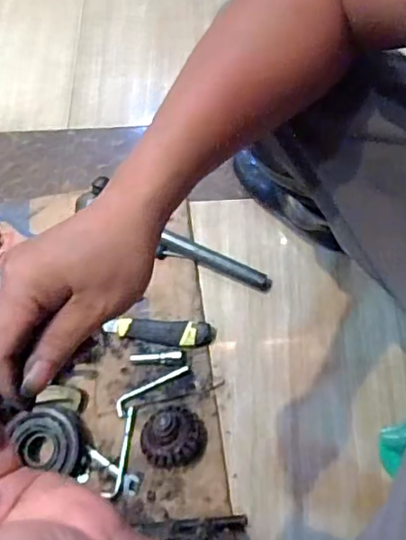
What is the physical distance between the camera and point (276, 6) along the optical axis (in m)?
0.34

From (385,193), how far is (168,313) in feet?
1.63

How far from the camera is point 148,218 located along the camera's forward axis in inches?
13.21

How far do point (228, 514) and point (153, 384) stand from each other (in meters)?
0.20

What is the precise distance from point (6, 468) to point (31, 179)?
740mm

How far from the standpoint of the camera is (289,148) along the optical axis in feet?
1.53

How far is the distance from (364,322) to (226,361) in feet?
0.74

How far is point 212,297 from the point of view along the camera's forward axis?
90.1cm

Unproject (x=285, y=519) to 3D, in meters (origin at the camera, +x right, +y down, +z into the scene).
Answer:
(0.119, 0.335, 0.803)

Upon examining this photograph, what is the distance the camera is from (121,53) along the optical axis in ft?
3.39

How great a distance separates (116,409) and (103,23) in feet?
2.32

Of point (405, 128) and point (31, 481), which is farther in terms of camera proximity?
point (405, 128)

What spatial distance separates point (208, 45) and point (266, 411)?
615mm

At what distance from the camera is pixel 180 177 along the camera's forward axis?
0.34 metres

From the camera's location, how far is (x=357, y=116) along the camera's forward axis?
0.44 m

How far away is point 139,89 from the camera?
1039 mm

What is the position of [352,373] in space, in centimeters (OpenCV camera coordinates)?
(22.9, 15.3, 83.8)

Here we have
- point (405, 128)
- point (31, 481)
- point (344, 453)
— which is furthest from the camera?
point (344, 453)

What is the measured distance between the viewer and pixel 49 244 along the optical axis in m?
0.33

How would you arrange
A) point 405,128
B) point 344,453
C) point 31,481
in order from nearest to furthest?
point 31,481 < point 405,128 < point 344,453

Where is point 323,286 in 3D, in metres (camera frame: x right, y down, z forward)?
(0.200, 0.026, 0.891)

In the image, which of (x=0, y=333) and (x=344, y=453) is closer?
(x=0, y=333)

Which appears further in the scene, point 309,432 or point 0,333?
point 309,432
